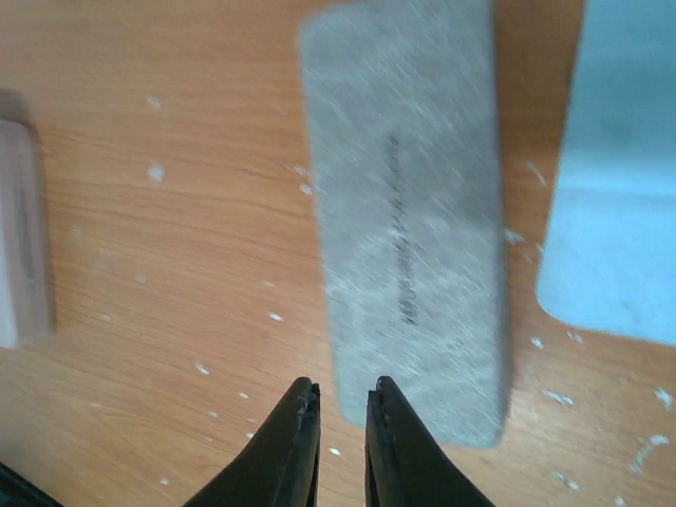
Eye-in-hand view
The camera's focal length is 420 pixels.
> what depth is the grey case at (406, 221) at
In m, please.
Maybe 0.142 metres.
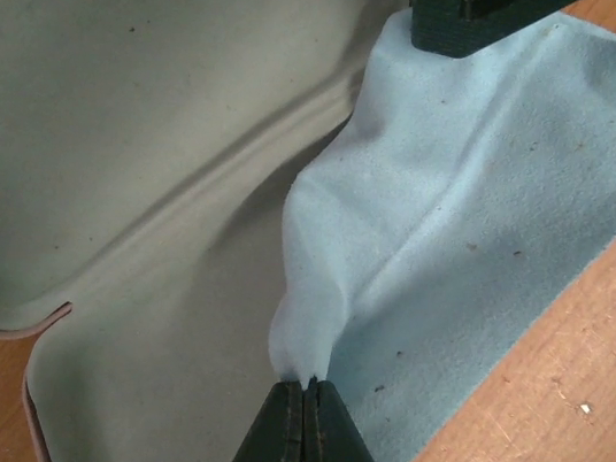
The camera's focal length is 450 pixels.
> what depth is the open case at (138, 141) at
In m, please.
Maybe 0.125 metres.
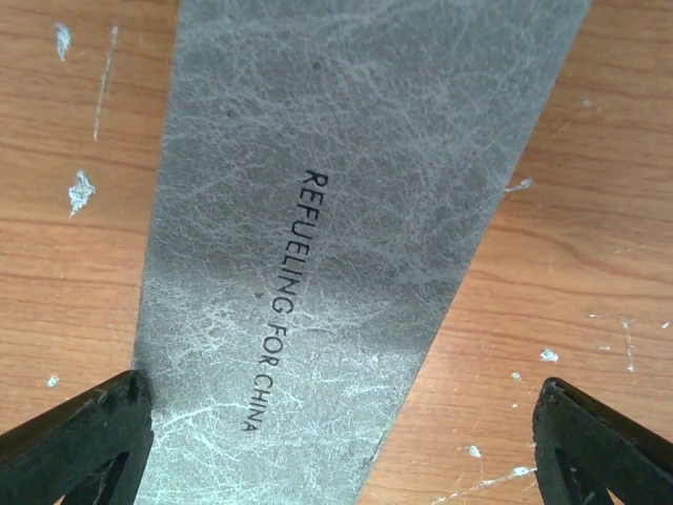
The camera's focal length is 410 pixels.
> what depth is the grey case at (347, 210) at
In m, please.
Maybe 0.079 metres.
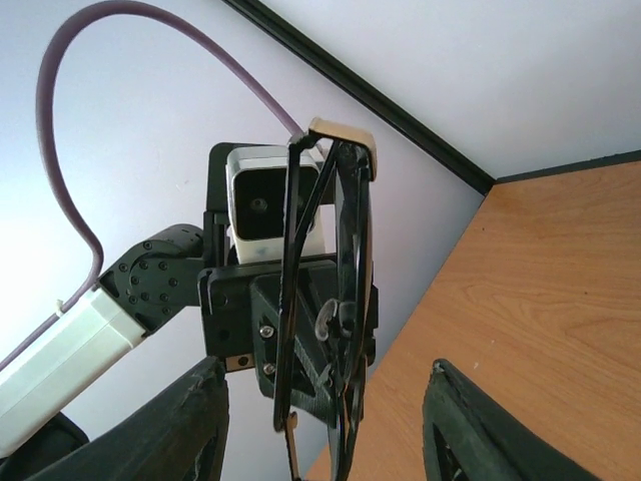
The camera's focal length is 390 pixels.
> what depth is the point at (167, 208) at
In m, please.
Maybe 0.688 metres.
